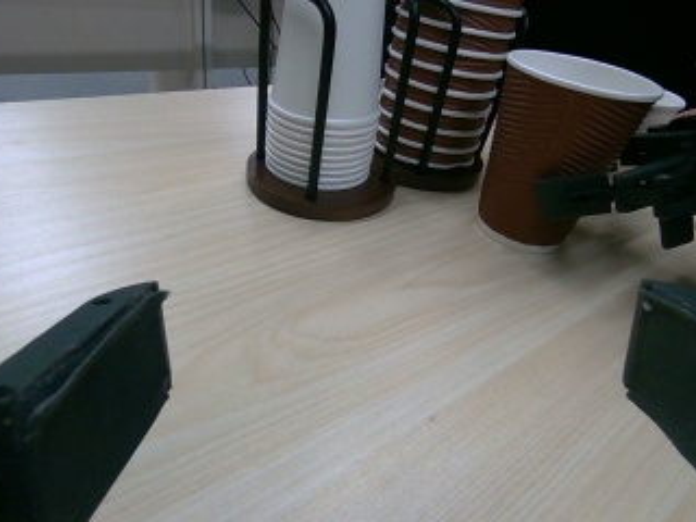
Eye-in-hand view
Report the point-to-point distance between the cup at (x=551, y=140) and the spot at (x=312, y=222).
15.1 cm.
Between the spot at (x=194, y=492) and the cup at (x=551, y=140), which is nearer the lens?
The spot at (x=194, y=492).
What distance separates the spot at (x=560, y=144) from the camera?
26.8 cm.
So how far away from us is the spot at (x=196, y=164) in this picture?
34.7 cm.
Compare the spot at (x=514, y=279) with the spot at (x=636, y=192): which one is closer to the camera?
The spot at (x=636, y=192).
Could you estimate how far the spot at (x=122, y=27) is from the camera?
144.0 cm.
